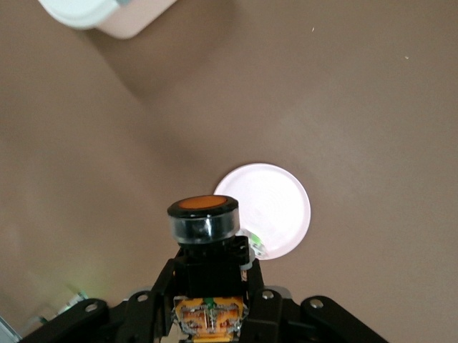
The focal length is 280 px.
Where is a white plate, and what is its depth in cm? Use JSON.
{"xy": [274, 204], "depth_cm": 52.5}
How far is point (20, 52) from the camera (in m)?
0.54
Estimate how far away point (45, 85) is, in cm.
54.1
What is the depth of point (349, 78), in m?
0.49
